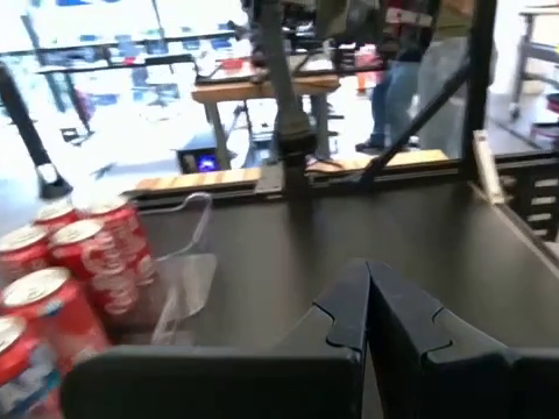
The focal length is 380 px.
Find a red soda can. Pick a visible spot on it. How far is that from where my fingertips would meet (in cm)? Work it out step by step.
Where the fingertips would meet: pixel (365, 279), depth: about 11.0 cm
Red soda can: pixel (113, 210), depth: about 52.9 cm
Ahead = object depth - fingertip depth = 52.9 - 11.0 = 41.9 cm
Right of the fingertips: about -31.7 cm
Down from the fingertips: about -2.4 cm
Straight-line distance = sqrt(ahead^2 + right^2 + down^2) = sqrt(41.9^2 + (-31.7)^2 + (-2.4)^2) = 52.6 cm
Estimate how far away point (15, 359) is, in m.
0.321
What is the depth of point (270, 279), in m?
0.571
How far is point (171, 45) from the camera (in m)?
3.736
